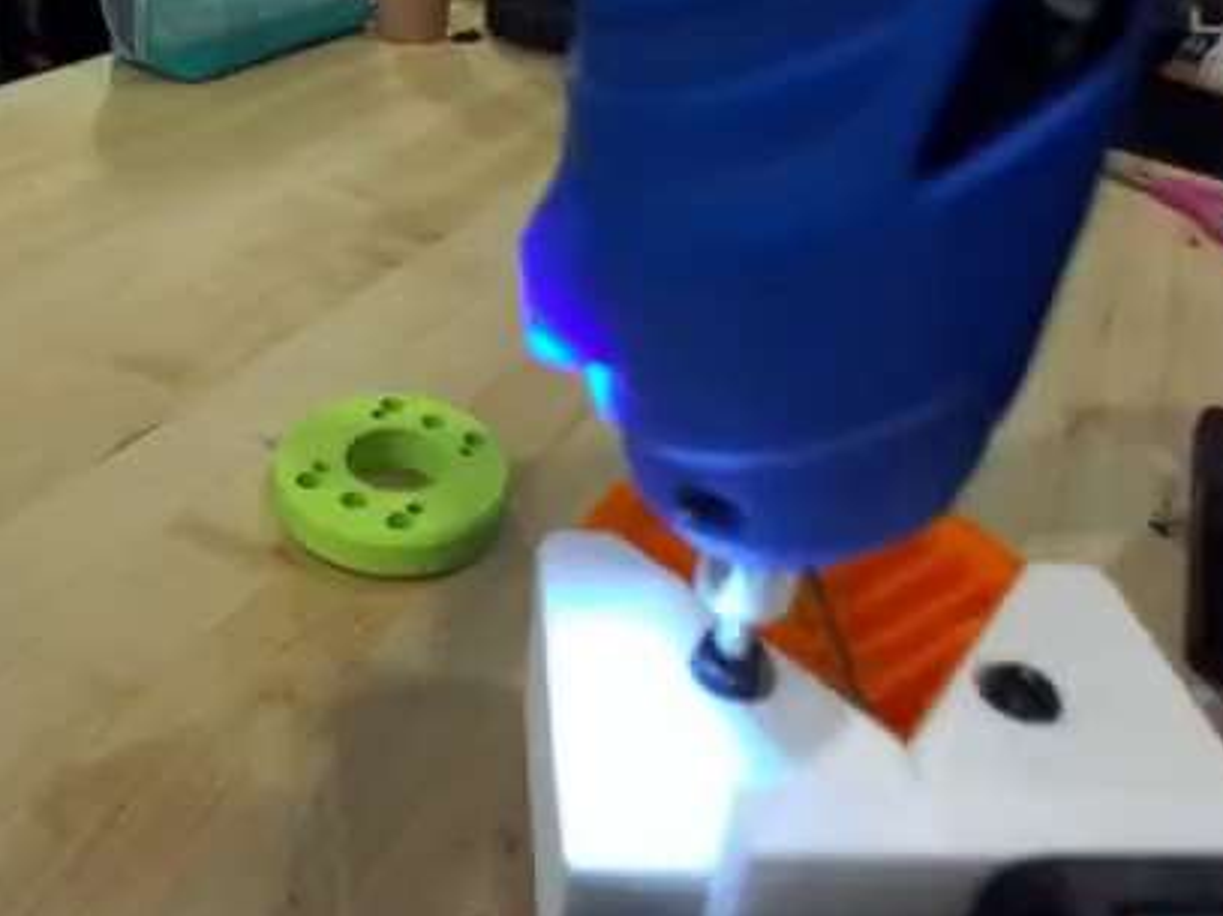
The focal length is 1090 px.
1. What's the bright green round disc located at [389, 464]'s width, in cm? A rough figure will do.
8
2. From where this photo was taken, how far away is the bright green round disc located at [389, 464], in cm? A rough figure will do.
43
